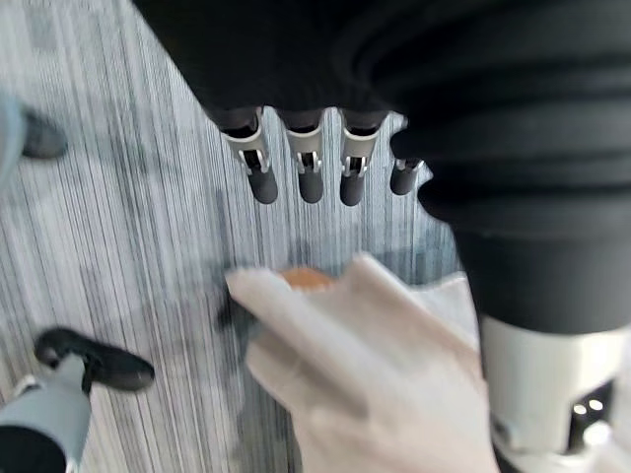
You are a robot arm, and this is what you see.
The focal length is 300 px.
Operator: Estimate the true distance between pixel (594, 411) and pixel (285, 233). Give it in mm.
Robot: 667 millimetres
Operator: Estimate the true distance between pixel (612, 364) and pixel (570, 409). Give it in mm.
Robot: 14 millimetres
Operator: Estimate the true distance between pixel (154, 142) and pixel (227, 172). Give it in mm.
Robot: 139 millimetres
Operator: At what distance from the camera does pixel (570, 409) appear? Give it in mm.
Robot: 66 millimetres
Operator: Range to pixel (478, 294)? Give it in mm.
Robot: 71 millimetres
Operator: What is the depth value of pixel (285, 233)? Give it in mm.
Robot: 712 millimetres
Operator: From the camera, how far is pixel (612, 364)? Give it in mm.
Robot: 62 millimetres
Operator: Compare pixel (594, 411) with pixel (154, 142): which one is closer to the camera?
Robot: pixel (594, 411)
